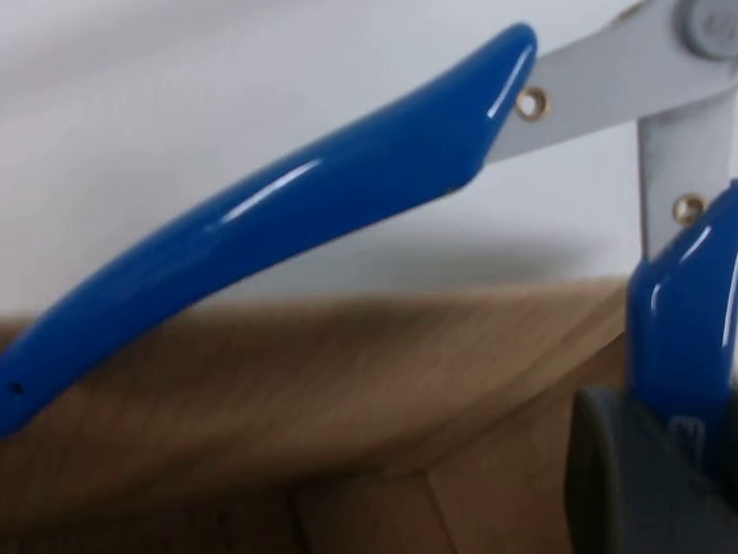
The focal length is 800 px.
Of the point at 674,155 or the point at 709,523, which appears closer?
the point at 709,523

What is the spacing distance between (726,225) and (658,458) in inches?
1.41

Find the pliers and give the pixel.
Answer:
(345, 191)

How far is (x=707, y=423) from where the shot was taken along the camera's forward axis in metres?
0.10

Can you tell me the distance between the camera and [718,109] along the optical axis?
106 millimetres

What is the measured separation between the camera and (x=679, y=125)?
10.7cm

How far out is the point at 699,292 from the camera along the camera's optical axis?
108 mm

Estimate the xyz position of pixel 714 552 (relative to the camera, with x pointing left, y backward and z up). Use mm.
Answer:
(-29, -68, -23)

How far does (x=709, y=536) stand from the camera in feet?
0.23

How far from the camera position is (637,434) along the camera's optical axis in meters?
0.10

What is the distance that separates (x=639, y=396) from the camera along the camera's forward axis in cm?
11.1

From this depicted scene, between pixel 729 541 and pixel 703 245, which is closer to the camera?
pixel 729 541

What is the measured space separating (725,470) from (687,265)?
0.105 feet

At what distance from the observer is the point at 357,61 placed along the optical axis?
0.33 m

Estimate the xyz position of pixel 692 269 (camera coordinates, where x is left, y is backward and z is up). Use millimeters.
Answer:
(-43, -108, 1)
